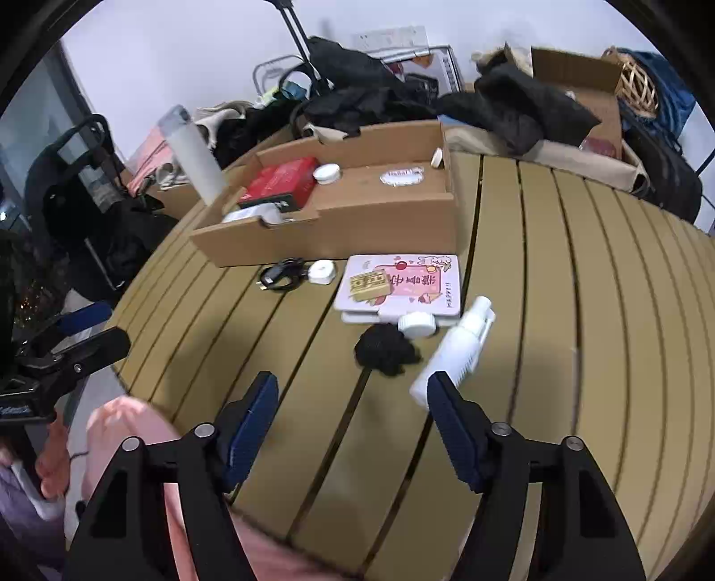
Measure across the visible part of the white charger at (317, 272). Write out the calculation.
Real span ≈ 3.0 cm
Edges: (307, 272), (336, 272)
Apparent span = 336 - 307 = 29 px
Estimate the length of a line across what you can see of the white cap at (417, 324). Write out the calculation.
Real span ≈ 2.9 cm
Edges: (398, 328), (435, 321)
Apparent span = sqrt((435 - 398)^2 + (328 - 321)^2) = 38 px
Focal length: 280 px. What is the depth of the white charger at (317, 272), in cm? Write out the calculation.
Distance from the camera = focal length * real span / apparent span = 280 * 3.0 / 29 = 29.0 cm
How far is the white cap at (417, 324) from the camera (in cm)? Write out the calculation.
Distance from the camera = focal length * real span / apparent span = 280 * 2.9 / 38 = 21.4 cm
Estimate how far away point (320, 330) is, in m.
0.247
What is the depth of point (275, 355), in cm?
24.4
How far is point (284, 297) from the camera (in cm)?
28.4
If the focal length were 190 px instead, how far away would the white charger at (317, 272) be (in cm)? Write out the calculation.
Distance from the camera = focal length * real span / apparent span = 190 * 3.0 / 29 = 19.7 cm
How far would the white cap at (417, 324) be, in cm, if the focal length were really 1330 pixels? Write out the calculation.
Distance from the camera = focal length * real span / apparent span = 1330 * 2.9 / 38 = 101.5 cm
